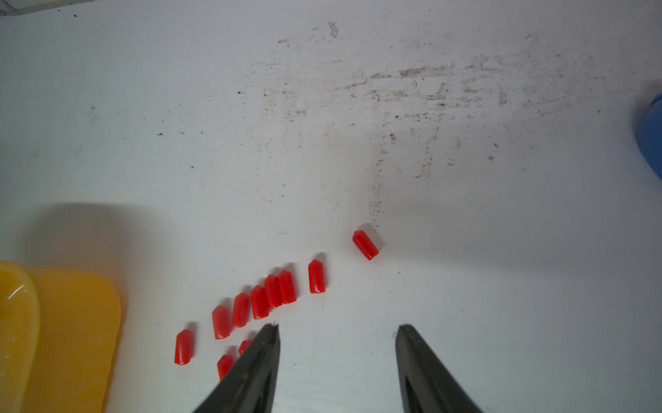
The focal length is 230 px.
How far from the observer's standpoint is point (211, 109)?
0.805 ft

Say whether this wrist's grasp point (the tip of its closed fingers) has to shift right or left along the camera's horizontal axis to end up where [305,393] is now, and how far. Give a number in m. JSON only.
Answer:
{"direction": "left", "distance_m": 0.021}

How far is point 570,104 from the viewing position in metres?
0.188

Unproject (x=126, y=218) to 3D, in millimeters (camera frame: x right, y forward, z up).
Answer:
(-208, 234, -12)

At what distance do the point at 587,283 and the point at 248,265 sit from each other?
25.5cm

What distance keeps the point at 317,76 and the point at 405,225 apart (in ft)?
0.529

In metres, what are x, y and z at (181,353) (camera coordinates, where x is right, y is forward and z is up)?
(-0.122, 0.188, -0.113)

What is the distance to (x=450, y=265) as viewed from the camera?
0.584ft

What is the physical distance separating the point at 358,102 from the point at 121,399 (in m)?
0.319

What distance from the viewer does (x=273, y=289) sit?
0.189 m

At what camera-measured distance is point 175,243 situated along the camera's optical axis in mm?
219

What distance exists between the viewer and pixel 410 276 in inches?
7.12

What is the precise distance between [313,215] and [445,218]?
10.8 cm

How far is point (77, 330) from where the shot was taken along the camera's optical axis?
6.87 inches

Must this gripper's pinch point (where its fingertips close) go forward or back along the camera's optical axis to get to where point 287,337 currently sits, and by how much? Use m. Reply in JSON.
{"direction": "forward", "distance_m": 0.091}

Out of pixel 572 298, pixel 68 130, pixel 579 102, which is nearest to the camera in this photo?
pixel 572 298

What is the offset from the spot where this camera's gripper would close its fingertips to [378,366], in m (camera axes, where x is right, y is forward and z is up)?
(0.034, 0.076, -0.060)

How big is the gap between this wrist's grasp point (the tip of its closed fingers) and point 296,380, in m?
0.116

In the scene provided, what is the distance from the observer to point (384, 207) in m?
0.195

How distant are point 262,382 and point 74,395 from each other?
19.6 centimetres

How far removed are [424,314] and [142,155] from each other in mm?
308

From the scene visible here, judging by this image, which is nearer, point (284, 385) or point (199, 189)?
point (284, 385)

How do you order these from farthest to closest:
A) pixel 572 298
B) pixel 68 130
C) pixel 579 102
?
pixel 68 130
pixel 579 102
pixel 572 298

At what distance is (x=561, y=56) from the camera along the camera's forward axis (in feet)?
0.647

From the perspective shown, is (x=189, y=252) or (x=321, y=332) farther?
(x=189, y=252)

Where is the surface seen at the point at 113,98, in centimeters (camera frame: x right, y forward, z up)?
(-25.7, 27.2, 11.8)

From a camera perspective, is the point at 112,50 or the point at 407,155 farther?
the point at 112,50
